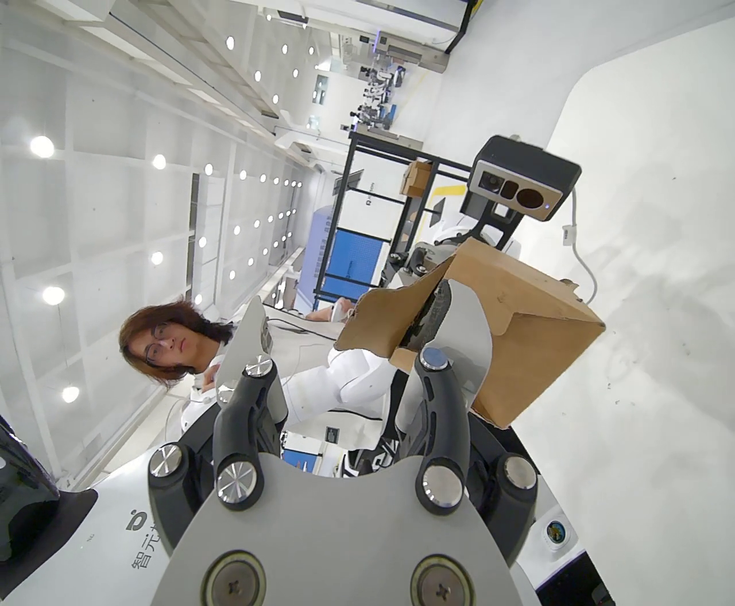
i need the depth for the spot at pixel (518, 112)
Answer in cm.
182.1 cm.

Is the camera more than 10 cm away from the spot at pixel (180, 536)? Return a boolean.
False

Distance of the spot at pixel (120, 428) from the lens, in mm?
3593 mm.

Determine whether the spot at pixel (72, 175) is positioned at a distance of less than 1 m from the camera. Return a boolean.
False

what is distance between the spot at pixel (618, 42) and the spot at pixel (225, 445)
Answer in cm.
201.5 cm.

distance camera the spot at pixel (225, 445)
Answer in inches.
2.6 in.

